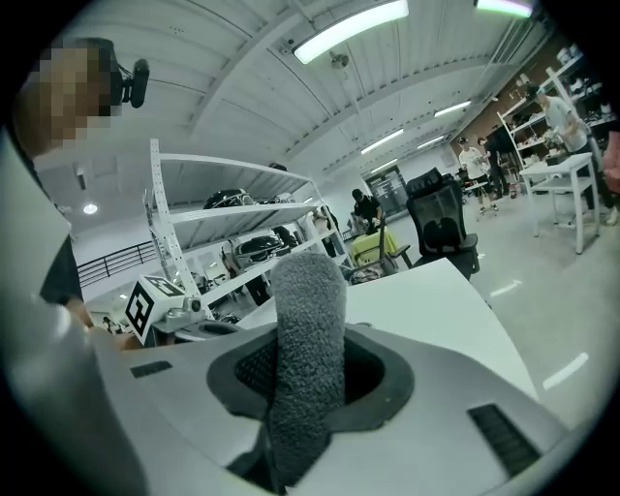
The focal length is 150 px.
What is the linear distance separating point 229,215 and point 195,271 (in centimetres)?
644.1

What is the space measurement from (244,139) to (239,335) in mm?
2742

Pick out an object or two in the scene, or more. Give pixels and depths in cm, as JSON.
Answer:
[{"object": "cloth", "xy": [307, 349], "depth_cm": 6.3}]

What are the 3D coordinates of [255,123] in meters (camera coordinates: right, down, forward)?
(-0.844, -1.844, 1.693)

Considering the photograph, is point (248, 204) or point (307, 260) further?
point (248, 204)

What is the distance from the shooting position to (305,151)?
290.7 cm

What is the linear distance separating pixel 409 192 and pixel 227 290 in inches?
62.15

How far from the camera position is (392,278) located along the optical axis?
1.805 feet

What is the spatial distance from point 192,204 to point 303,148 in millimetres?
2319

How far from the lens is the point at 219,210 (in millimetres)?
775

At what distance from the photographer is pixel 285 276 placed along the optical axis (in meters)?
0.081

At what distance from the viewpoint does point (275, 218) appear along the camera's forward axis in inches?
64.97

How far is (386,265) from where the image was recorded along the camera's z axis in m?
1.129

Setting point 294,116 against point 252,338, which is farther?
point 294,116

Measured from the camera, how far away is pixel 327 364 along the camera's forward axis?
0.205 ft

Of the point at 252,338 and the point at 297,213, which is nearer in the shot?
the point at 252,338

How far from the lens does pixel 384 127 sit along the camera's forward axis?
302.9cm

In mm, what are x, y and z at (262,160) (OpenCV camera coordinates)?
(-1018, -1780, 2615)
